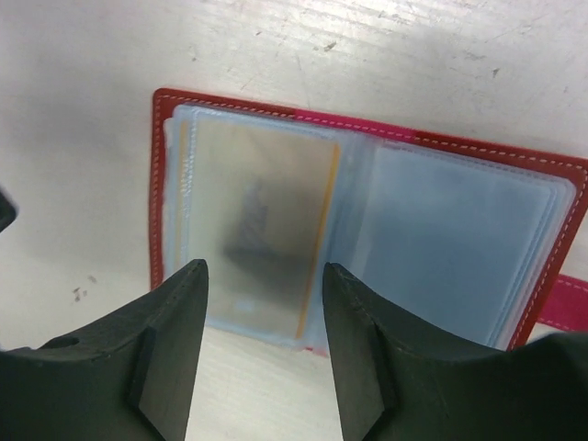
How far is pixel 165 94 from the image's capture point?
0.16 m

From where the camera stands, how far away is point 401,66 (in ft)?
0.45

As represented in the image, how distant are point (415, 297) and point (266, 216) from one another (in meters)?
0.07

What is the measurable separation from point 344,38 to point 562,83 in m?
0.07

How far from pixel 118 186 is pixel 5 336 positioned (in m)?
0.14

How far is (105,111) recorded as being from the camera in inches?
6.56

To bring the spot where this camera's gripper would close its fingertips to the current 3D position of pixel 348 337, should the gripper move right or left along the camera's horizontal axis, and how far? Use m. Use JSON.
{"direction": "right", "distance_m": 0.025}

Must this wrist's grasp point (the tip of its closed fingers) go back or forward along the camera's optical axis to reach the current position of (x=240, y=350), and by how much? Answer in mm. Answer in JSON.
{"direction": "forward", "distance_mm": 47}

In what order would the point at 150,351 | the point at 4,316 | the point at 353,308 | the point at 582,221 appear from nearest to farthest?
the point at 150,351, the point at 353,308, the point at 582,221, the point at 4,316

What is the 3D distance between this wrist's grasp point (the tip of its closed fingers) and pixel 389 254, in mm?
48

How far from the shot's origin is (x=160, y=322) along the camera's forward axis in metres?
0.09

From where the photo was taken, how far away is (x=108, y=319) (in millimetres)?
86

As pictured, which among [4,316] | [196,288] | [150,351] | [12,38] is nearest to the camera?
[150,351]

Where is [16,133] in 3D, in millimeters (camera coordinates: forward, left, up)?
(181, 132, 41)

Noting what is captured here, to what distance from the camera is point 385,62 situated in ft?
0.45

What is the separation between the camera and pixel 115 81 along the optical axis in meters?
0.16

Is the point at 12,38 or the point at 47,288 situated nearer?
the point at 12,38

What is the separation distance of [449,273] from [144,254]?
135mm

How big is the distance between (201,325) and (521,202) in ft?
0.38

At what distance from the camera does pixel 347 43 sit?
13.8 centimetres

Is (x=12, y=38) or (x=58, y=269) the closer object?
(x=12, y=38)

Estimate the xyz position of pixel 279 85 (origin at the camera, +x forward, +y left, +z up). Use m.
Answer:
(0.148, 0.005, 0.050)

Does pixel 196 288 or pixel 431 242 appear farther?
pixel 431 242

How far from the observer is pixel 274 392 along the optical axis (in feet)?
0.66

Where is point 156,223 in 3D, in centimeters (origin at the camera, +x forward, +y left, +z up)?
(18.0, 6.3, -0.1)

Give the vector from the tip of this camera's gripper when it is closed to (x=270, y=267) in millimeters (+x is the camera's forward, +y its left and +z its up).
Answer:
(17, -2, -2)

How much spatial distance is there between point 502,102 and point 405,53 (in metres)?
0.04
